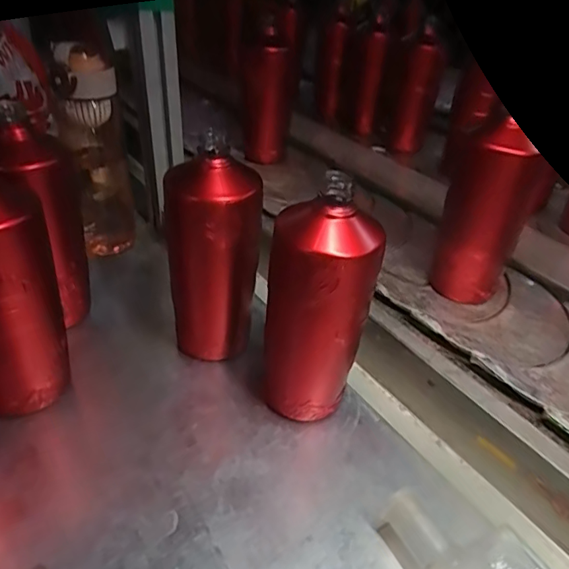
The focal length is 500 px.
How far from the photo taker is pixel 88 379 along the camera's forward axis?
48.6cm

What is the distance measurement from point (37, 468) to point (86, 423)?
2.07 inches

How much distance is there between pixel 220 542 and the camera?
1.176ft

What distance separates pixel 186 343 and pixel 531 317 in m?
0.383

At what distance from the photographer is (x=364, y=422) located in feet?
1.520

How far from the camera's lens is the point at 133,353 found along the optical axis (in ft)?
1.712

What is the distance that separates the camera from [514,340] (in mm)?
533

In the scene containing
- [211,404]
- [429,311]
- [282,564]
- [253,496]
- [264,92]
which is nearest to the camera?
[282,564]

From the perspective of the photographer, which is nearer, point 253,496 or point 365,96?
point 253,496

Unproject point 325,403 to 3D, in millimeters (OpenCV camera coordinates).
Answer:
(37, 107, 453)

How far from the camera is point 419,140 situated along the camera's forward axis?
3.285 feet

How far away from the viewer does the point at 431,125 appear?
98.2cm

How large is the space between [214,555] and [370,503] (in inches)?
4.90

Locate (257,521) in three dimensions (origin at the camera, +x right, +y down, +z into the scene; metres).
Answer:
(-0.020, 0.176, 0.373)

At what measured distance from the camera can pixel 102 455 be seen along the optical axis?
414 millimetres

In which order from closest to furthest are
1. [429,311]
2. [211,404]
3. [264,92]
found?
[211,404] < [429,311] < [264,92]

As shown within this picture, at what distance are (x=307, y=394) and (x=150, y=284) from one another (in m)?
0.298

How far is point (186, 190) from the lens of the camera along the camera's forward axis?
432mm

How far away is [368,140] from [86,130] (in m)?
0.667

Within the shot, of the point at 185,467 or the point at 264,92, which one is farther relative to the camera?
the point at 264,92

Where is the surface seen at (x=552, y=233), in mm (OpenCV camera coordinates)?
(392, -75, 733)

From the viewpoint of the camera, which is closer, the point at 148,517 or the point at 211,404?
the point at 148,517

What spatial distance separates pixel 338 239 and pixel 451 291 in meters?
0.264
